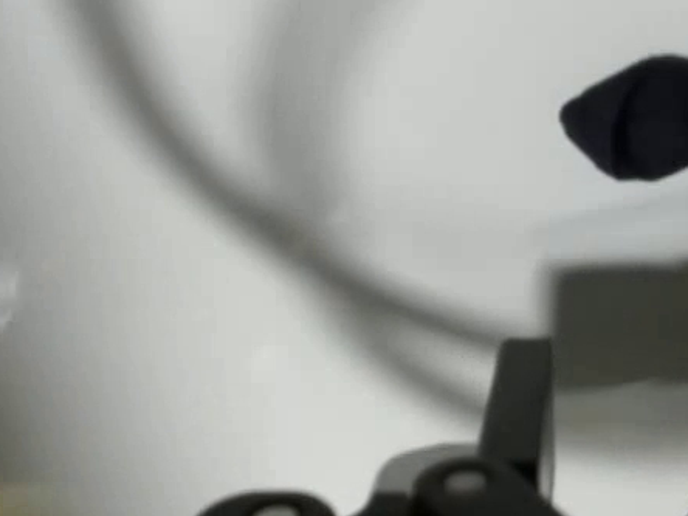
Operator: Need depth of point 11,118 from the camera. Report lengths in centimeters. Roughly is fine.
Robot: 18
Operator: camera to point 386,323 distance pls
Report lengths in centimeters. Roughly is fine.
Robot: 18
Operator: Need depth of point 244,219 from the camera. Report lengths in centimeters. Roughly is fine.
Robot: 18
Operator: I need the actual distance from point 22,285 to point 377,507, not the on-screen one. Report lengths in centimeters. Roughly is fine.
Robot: 8
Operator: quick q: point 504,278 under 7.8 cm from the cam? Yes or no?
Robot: no
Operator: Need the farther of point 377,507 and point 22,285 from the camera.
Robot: point 22,285
